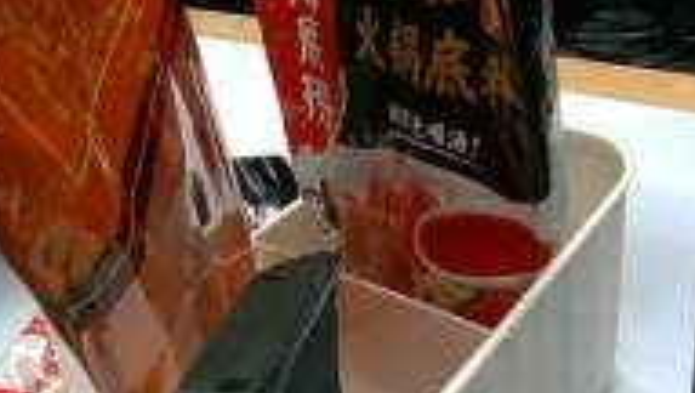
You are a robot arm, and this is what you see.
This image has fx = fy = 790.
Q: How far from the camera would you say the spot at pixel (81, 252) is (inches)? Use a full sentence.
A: The spot at pixel (81, 252) appears at a camera distance of 4.4 in.
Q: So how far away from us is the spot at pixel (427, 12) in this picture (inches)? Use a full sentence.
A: In this image, the depth of the spot at pixel (427, 12) is roughly 8.4 in.
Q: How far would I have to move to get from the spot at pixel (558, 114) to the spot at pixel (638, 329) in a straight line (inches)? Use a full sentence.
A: The real-world distance between the spot at pixel (558, 114) and the spot at pixel (638, 329) is approximately 5.4 in.
